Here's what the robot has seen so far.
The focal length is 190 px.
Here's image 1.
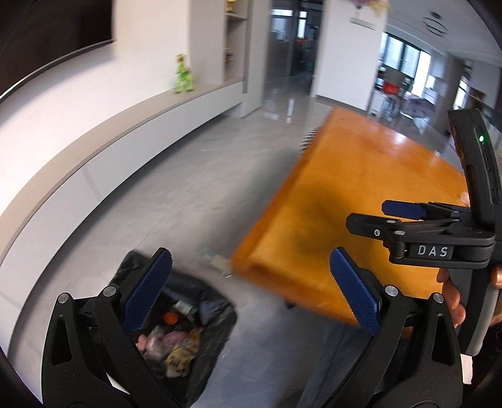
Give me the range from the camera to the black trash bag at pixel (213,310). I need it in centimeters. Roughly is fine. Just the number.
37
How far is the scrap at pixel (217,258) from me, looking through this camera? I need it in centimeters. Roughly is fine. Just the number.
66
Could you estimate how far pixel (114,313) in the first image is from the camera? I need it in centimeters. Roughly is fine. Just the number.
5
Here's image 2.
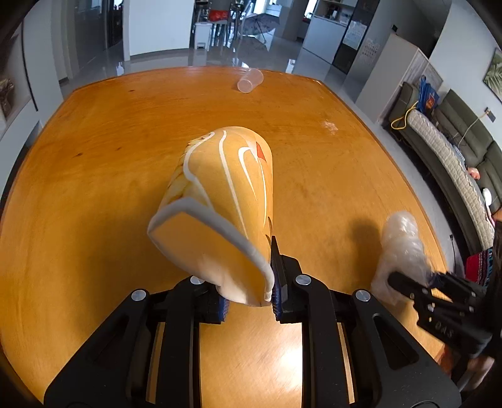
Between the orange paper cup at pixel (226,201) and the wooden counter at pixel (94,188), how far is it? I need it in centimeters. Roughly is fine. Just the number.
20
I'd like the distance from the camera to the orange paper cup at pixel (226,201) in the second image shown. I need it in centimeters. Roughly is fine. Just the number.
7
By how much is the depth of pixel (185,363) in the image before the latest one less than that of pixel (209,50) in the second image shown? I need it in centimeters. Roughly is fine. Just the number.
158
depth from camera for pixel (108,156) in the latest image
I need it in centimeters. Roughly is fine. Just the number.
20
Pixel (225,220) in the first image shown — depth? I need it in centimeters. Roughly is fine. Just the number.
80
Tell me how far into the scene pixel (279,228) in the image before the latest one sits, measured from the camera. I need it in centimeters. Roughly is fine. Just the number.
24
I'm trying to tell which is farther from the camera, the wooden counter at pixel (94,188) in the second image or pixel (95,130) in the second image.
pixel (95,130) in the second image
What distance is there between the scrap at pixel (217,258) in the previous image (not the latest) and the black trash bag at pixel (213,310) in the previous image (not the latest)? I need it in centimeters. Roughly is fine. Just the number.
29
